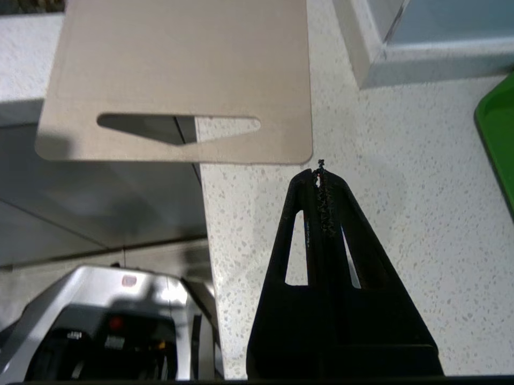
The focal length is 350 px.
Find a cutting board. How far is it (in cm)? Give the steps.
Position in the image: (181, 75)
Edges: (49, 82), (309, 82)
Size in the image = 309 - 49 = 260 px
Physical size: about 24.8 cm
Distance = focal length * physical size / size in the image = 350 * 24.8 / 260 = 33.4 cm
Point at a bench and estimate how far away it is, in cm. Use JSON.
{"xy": [401, 224], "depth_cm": 30.7}
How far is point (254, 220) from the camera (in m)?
0.29
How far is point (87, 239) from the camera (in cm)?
84.2
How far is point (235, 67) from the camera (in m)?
0.35
